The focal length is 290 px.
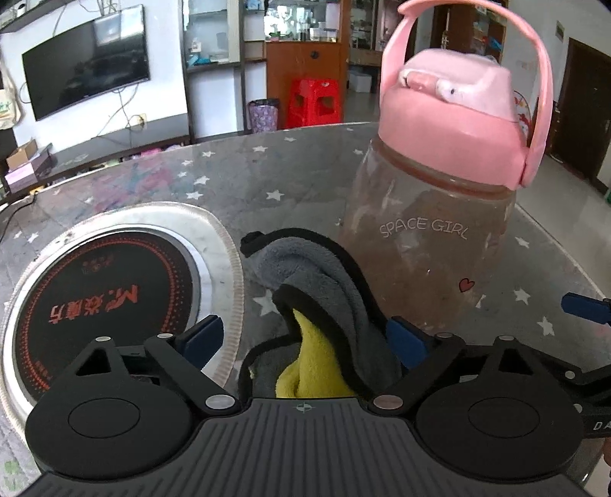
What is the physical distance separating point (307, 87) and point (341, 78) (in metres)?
0.544

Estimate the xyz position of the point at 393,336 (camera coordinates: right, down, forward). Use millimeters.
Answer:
(43, 41, 128)

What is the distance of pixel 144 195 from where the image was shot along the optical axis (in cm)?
36.1

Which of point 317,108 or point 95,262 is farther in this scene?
point 317,108

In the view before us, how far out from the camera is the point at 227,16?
133.0cm

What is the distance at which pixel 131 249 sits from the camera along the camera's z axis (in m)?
0.284

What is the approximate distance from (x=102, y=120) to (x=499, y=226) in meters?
2.534

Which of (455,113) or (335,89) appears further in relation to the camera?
(335,89)

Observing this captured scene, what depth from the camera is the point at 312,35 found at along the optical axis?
1990 mm

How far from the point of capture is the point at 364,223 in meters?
0.169

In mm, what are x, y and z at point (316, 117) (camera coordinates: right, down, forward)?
(93, -1013, 1995)

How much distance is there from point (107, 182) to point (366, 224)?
1.470ft

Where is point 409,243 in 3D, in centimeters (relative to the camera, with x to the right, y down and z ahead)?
(5.8, -0.4, 14.9)

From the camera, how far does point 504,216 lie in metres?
0.132

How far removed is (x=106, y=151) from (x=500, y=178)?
212.8 centimetres

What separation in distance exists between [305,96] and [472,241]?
2147 mm

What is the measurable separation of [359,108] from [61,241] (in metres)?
3.491

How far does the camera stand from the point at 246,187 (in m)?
0.372

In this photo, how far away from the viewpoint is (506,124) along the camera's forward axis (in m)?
0.103

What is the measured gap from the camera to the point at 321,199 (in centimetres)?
35.5

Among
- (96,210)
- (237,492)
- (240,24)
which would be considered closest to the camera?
(237,492)

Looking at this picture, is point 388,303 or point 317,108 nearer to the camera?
point 388,303

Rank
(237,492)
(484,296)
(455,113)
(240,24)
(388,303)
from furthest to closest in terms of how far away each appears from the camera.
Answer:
(240,24) → (484,296) → (388,303) → (455,113) → (237,492)
